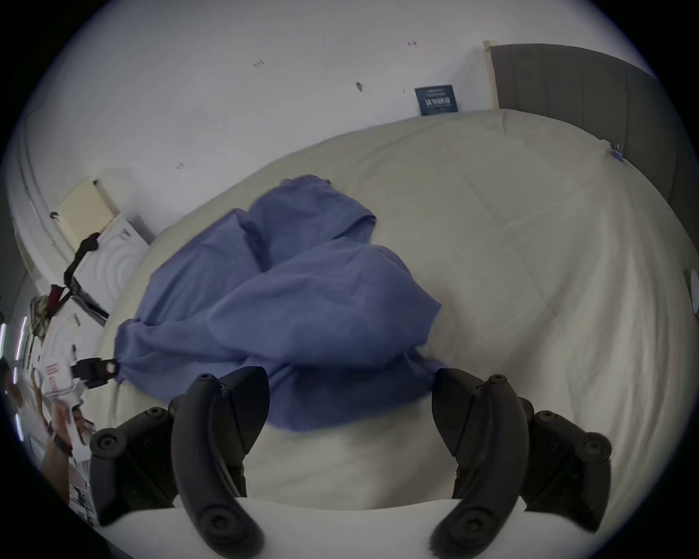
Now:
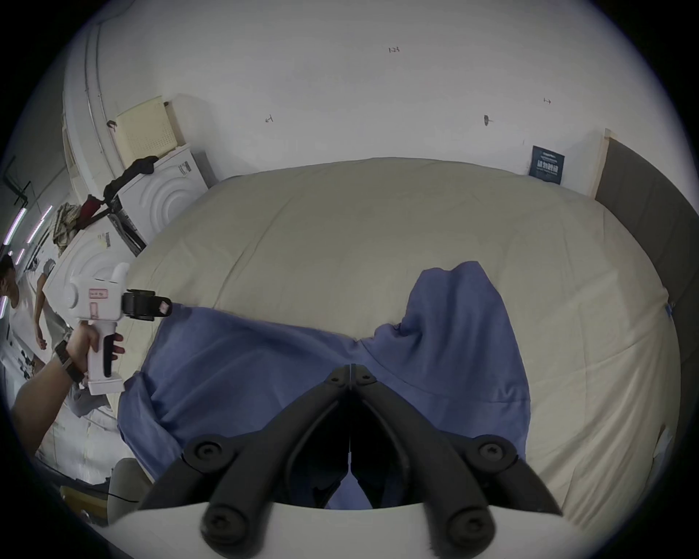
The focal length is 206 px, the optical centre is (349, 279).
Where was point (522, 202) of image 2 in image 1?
[398, 134]
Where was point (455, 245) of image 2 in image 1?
hidden
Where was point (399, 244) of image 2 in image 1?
hidden
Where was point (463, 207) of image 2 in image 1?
[330, 162]
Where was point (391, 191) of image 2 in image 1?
[272, 180]
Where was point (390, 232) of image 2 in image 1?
hidden
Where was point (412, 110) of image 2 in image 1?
[290, 107]
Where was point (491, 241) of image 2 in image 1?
[349, 173]
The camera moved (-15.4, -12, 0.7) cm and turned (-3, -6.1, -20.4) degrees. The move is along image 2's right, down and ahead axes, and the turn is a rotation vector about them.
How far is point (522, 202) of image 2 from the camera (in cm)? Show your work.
In image 1: (398, 134)
Lens distortion: too large to triangulate
Estimated depth ≈ 39.3 cm
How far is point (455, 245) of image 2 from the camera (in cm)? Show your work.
In image 1: hidden, so can't triangulate
Estimated depth ≈ 32.7 cm
